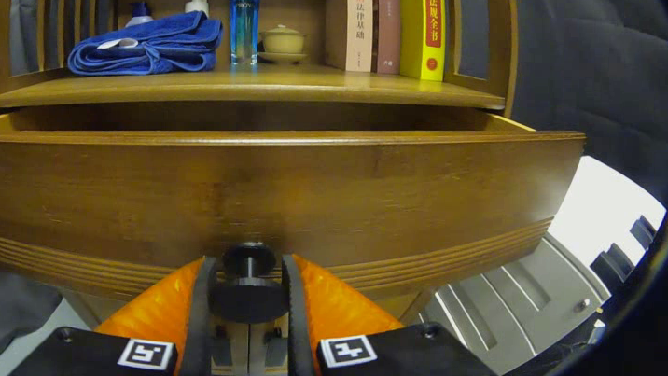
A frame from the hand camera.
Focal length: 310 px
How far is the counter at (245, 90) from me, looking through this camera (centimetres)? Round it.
approximately 21 cm
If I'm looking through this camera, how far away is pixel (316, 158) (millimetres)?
approximately 136 mm
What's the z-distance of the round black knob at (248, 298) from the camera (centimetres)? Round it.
approximately 12 cm
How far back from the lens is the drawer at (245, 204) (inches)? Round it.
approximately 5 in
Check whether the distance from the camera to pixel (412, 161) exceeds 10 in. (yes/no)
no
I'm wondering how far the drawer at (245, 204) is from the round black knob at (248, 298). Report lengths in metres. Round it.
approximately 0.05 m
